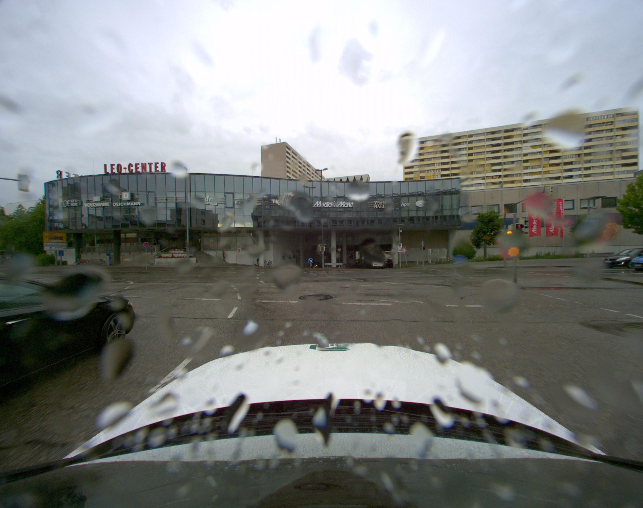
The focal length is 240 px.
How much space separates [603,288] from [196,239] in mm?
43231

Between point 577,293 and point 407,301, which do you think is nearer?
point 407,301

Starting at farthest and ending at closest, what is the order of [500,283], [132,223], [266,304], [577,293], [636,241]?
[636,241]
[132,223]
[500,283]
[577,293]
[266,304]

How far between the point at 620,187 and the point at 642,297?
43.9 metres

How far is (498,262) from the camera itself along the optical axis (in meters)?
27.2

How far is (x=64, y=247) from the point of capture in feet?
127

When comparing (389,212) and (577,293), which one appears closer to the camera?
(577,293)

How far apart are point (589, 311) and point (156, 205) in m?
38.1

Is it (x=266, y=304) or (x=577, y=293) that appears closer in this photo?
(x=266, y=304)

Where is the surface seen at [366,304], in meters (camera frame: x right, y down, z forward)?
(1.19, 1.51, 7.07)

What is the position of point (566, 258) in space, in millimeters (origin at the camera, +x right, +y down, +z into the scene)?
(27364, 645, 27313)

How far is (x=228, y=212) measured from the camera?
31.8 m

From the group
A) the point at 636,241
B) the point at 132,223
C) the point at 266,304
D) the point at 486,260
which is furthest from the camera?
the point at 636,241

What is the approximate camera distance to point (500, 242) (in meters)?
34.6

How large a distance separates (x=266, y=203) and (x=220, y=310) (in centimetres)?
3154

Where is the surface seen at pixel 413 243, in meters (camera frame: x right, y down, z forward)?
(15.65, -1.52, 43.28)

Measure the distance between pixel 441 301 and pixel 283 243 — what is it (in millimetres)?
36545

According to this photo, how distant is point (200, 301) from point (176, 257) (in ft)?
90.6

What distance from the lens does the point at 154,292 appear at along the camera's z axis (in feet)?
35.0

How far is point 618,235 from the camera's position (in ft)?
114

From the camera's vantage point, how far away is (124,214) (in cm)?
3120

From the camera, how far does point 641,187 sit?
23.2 m

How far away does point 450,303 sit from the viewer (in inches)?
276
